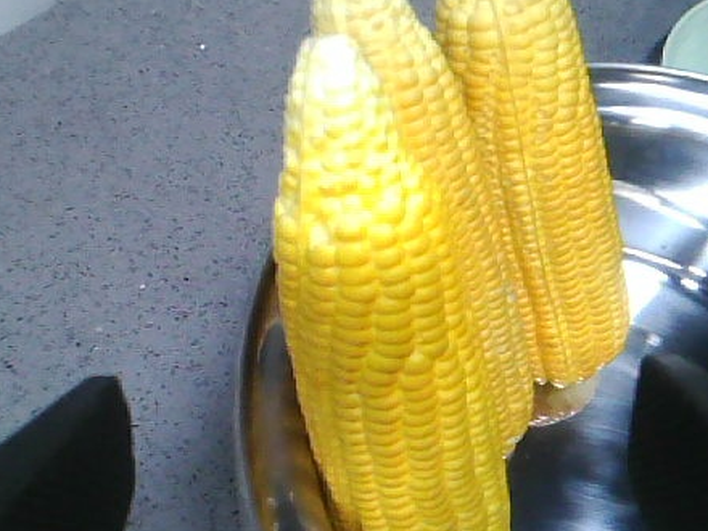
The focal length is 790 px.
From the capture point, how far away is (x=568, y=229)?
25.7 centimetres

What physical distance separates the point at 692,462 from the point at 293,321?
0.346 feet

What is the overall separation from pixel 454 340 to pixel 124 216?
268 millimetres

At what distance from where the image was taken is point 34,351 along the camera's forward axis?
1.213 feet

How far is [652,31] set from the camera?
1.692 feet

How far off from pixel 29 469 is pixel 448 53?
0.564 ft

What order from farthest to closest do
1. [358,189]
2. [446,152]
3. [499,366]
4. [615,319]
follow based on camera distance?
[615,319] → [499,366] → [446,152] → [358,189]

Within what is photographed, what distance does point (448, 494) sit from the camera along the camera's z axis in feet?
0.697

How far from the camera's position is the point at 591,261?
26.6cm

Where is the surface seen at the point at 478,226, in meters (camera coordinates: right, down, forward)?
(0.036, -0.011, 0.228)

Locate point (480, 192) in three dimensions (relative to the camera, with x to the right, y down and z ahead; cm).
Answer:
(3.6, -2.1, 22.5)

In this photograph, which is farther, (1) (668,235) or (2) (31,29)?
(2) (31,29)

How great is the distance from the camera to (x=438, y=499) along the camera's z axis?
21.1 cm

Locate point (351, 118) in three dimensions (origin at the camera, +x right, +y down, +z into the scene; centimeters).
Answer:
(-0.1, -3.0, 16.1)

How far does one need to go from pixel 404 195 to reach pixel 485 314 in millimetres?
86

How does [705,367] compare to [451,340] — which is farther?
[705,367]

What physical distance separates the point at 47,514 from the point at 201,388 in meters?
0.267

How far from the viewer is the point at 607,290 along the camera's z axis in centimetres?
27.5

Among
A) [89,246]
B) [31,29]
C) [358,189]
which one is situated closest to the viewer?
[358,189]

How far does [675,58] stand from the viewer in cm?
47.1

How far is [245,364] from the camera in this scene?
8.63 inches

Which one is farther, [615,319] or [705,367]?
[705,367]

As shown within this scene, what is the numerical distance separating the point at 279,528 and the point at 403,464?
1.32 inches
